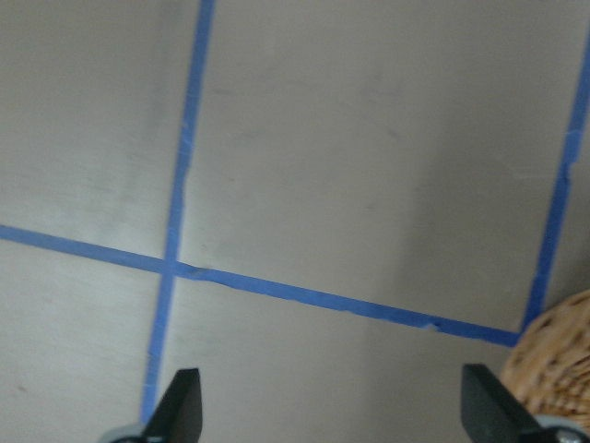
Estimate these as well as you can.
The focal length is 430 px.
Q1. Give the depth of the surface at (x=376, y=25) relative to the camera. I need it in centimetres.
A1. 26.5

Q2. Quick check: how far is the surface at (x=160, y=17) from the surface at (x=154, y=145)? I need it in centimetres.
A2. 8.1

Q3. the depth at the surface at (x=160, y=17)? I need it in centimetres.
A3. 27.4

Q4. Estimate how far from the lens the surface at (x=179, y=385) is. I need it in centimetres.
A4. 13.2

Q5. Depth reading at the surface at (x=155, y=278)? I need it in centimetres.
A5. 29.1

